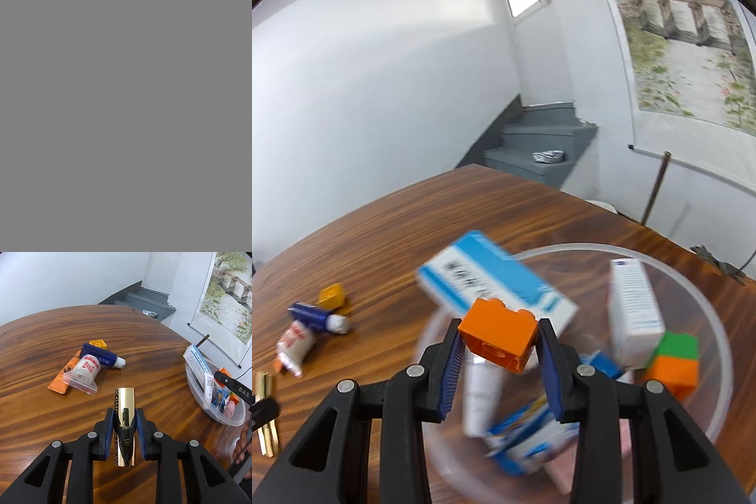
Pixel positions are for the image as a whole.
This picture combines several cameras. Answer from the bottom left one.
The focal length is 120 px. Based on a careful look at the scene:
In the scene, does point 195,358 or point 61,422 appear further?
point 195,358

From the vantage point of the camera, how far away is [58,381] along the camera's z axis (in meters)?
0.170

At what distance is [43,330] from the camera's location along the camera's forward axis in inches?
12.24

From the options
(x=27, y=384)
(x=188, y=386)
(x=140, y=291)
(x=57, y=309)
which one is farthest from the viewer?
(x=140, y=291)

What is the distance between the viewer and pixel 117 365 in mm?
224

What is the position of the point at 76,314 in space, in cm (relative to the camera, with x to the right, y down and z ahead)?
(-22.2, -28.9, 45.1)

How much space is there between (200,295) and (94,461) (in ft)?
5.115

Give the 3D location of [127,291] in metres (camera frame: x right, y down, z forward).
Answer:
(0.034, -1.504, 1.654)

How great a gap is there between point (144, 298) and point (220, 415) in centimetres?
181.6

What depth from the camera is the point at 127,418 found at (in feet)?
0.327

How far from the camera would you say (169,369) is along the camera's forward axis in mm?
274

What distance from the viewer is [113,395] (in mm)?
190

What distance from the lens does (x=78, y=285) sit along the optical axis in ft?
4.038

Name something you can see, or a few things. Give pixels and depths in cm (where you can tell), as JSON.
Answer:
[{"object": "bagged roll", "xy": [85, 372], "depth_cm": 16.8}, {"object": "navy tube", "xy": [102, 357], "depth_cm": 20.6}, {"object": "gold tube", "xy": [124, 407], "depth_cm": 10.5}, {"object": "desk", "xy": [29, 345], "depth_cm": 24.4}, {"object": "orange tube", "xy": [63, 378], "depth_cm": 16.9}, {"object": "yellow brick", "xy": [98, 344]}]

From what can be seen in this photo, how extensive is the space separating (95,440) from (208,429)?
21.4 cm

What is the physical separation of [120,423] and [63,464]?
0.059 meters

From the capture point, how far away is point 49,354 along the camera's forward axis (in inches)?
9.06

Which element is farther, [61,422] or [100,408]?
[100,408]
